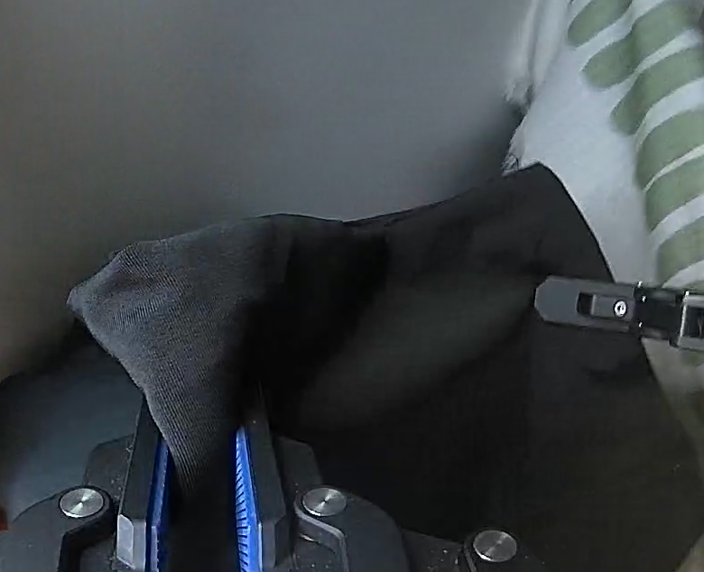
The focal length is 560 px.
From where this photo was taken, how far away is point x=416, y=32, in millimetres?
336 mm

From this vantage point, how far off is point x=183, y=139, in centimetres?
24 cm

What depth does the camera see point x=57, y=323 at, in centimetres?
24 cm

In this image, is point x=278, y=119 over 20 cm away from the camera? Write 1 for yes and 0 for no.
1

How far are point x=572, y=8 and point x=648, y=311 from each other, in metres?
0.33 m

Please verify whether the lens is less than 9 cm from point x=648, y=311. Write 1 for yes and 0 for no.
0

